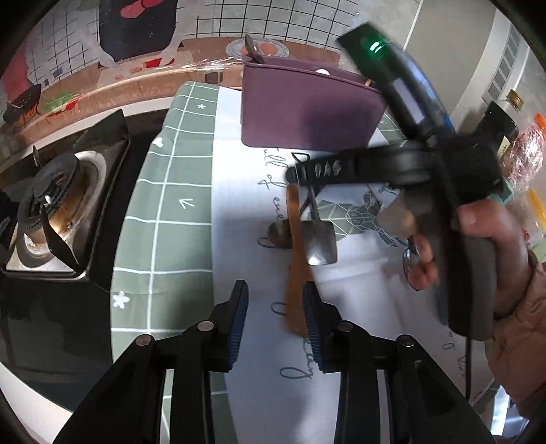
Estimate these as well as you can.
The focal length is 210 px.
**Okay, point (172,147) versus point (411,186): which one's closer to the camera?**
Point (411,186)

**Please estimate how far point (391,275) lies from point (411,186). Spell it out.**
Thirteen centimetres

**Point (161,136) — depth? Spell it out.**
Twenty-two centimetres

